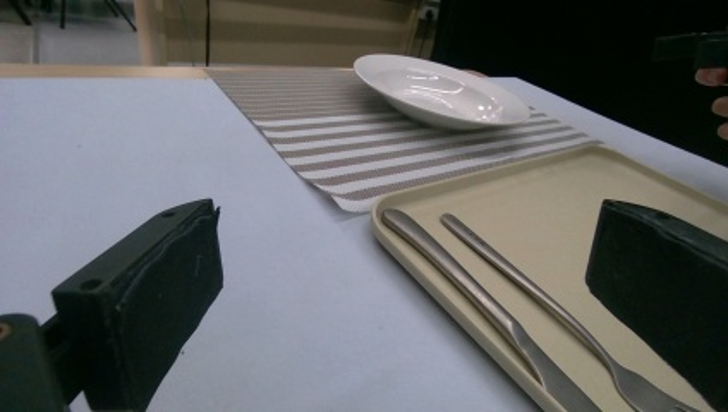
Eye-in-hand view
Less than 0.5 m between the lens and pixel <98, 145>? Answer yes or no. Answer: yes
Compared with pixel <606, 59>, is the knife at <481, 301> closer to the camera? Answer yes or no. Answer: yes
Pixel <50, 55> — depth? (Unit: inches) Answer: That's 83.8 in.
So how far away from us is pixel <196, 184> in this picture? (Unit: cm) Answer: Roughly 24.6 cm.
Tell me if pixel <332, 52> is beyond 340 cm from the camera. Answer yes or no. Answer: no
